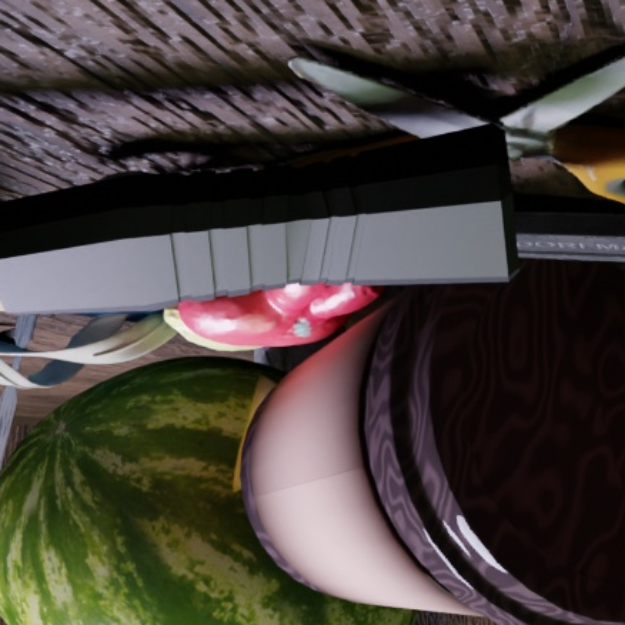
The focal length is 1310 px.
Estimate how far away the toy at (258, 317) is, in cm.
64.1
